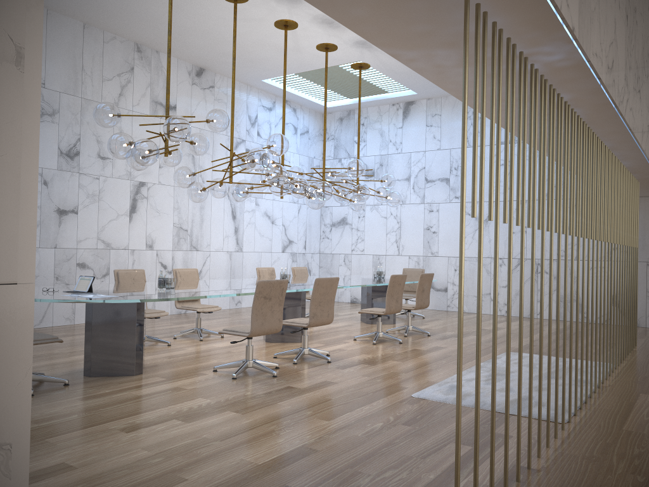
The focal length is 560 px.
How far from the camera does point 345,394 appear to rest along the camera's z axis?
5136mm

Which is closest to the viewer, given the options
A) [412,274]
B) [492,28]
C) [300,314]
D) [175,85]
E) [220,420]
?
[492,28]

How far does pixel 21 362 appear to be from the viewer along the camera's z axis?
24.2 inches

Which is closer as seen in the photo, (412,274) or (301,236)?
(412,274)

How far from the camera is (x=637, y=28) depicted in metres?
5.58

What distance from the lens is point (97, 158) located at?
9562mm

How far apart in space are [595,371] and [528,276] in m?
6.80

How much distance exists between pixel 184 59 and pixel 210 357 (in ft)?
22.0

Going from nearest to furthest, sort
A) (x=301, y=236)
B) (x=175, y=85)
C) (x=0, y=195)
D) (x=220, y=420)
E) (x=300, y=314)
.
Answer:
1. (x=0, y=195)
2. (x=220, y=420)
3. (x=300, y=314)
4. (x=175, y=85)
5. (x=301, y=236)

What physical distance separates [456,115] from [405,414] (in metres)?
9.79

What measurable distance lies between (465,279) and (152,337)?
25.0ft

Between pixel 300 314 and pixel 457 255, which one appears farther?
pixel 457 255

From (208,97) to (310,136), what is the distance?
364 cm

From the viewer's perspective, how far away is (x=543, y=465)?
11.5 feet

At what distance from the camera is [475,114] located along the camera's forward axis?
101 inches

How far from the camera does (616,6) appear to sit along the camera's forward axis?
14.3 ft

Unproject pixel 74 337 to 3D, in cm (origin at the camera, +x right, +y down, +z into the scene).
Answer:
(-353, 133, 793)

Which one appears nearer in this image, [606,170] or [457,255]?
[606,170]

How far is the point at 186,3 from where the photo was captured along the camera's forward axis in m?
8.50

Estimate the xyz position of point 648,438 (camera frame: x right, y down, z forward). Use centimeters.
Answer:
(235, 141, 407)

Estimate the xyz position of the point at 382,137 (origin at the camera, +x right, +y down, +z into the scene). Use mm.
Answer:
(1450, -2639, 14056)

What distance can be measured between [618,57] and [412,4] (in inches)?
102

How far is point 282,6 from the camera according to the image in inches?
335
